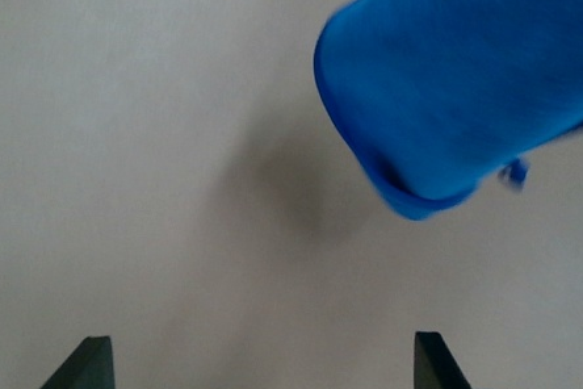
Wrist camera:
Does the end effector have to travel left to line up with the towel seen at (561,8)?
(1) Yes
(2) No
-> (2) No
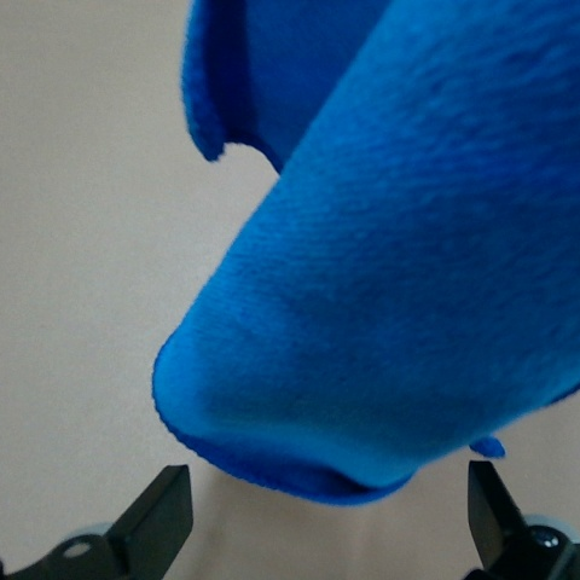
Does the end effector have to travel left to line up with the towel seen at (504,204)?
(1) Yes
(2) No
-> (2) No
